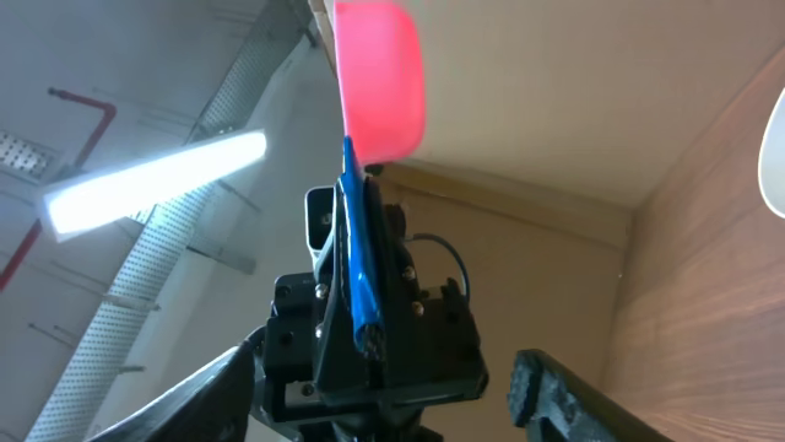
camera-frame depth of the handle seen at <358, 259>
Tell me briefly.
Estimated at 132 mm.

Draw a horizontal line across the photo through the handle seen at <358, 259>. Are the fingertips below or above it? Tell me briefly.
In the photo, the fingertips are below the handle seen at <358, 259>.

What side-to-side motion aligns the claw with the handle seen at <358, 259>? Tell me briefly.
Roughly 10 mm left.

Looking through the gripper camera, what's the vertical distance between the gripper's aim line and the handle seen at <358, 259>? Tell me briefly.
It's 4 mm up.

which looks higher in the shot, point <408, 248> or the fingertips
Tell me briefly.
In the shot, point <408, 248> appears higher than the fingertips.

